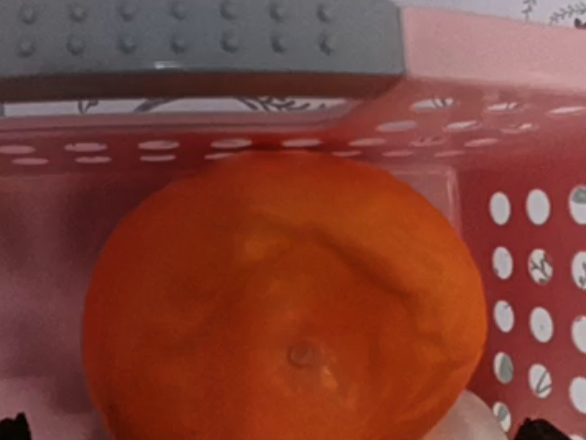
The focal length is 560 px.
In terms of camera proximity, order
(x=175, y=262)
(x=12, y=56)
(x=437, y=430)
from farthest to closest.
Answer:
(x=437, y=430) → (x=175, y=262) → (x=12, y=56)

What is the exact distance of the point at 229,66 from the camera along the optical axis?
6.6 centimetres

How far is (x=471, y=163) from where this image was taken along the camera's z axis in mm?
150

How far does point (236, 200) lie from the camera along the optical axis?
9.6cm

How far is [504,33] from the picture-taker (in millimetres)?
77

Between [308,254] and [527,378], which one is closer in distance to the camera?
[308,254]

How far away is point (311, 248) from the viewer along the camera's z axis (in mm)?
96

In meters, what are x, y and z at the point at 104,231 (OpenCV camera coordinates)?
(-0.049, 0.003, 0.139)

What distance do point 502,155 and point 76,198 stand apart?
0.110 metres

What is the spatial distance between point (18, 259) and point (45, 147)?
43mm

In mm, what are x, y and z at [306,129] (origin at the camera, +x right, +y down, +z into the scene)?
(3, -17, 105)

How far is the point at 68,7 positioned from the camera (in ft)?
0.201

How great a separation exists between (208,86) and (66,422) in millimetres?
110

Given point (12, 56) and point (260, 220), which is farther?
point (260, 220)

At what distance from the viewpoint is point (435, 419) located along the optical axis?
0.359 feet

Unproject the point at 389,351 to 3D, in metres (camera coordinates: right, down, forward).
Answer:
(0.018, 0.024, 0.100)

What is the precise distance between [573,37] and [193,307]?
0.252 ft

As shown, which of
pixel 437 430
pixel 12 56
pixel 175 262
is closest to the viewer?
pixel 12 56

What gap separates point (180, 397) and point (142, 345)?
11 mm

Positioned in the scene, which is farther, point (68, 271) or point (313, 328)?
point (68, 271)

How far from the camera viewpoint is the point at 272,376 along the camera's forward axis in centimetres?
9.3

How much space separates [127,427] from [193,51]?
0.065m

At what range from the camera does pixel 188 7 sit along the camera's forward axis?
0.065m
